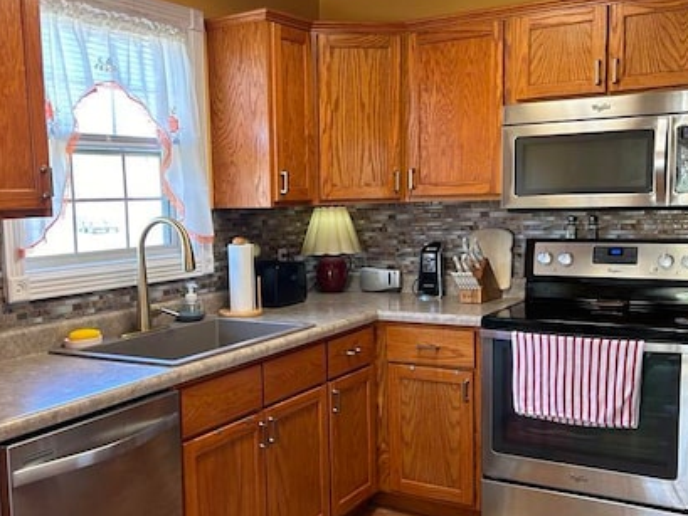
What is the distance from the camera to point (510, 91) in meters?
3.37

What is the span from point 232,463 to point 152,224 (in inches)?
34.4

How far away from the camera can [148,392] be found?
2.11 meters

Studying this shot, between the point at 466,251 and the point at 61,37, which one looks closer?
the point at 61,37

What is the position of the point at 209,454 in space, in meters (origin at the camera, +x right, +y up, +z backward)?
(-0.40, -0.59, -2.35)

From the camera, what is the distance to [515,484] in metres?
3.09

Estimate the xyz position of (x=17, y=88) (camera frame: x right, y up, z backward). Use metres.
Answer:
(-0.89, 0.46, -2.14)

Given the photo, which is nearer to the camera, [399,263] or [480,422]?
[480,422]

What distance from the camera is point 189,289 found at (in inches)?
122

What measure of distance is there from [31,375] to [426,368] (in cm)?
159

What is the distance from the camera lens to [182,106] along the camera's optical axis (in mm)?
3174

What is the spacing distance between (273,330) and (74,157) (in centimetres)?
94

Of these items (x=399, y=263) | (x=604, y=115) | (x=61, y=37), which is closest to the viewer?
(x=61, y=37)

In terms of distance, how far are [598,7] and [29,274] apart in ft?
7.66

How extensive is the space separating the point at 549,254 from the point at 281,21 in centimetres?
146

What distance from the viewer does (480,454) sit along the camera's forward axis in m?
3.15

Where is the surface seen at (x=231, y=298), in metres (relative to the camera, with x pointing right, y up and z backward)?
(-0.46, -0.16, -3.21)

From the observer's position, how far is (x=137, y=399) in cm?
208

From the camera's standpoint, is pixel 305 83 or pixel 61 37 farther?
pixel 305 83

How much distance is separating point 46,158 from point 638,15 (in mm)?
2239

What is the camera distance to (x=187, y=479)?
2253 millimetres

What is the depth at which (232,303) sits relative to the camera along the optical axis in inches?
126

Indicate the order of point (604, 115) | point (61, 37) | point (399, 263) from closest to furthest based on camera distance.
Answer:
point (61, 37) < point (604, 115) < point (399, 263)
